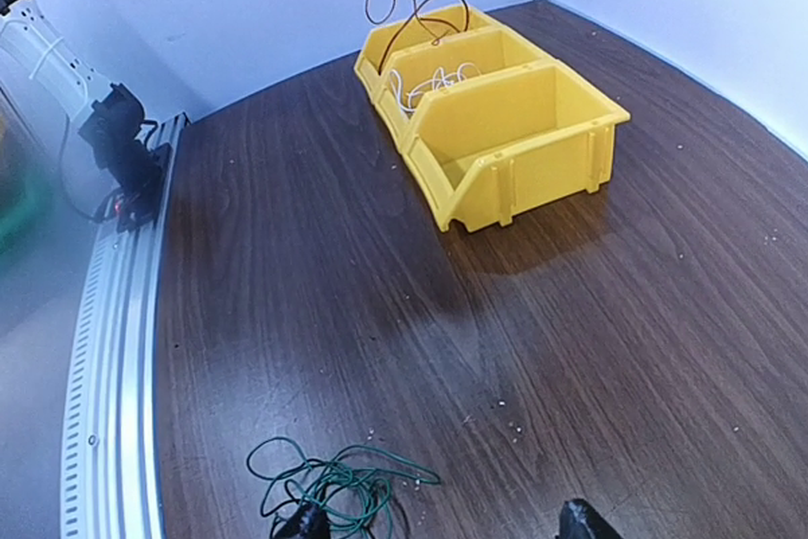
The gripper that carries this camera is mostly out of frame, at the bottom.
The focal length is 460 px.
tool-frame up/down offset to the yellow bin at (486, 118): up 64 millimeters
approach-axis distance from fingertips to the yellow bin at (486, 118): 393 millimeters
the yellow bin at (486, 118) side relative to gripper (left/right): right
